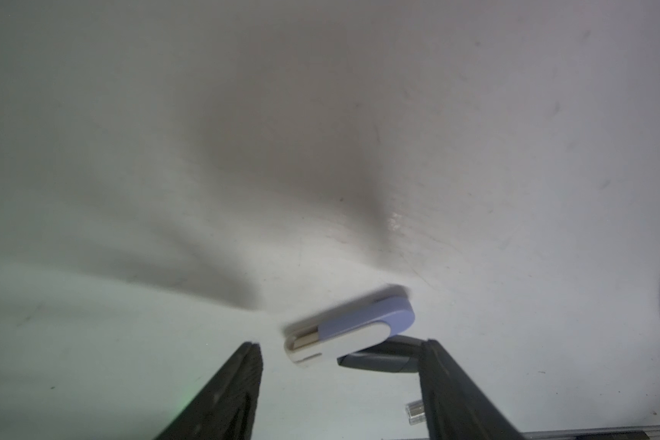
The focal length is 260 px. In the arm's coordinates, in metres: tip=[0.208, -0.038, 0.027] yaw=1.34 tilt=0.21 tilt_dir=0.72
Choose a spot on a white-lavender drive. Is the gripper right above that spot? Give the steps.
White-lavender drive: at (349, 331)
Going straight down, the gripper lands at: (335, 304)
Offset right in the picture ~ 0.004 m
Offset up in the picture ~ -0.010 m
Picture right, in the arm's axes = (cos(yaw), sin(yaw)) = (cos(1.34), sin(1.34)) = (0.229, 0.973)
Picture up, in the arm's axes = (-sin(yaw), cos(yaw)) = (-0.973, 0.229)
Move = offset right * picture right + offset up * picture up = 0.004 * (0.229, 0.973) + (-0.010) * (-0.973, 0.229) = (0.011, 0.002) m
New position = tip + move = (0.208, -0.038) + (0.011, 0.002) = (0.219, -0.036) m
Distance to move = sqrt(0.011**2 + 0.002**2) = 0.011 m
Lined up (within 0.02 m)? 0.011 < 0.02, so yes
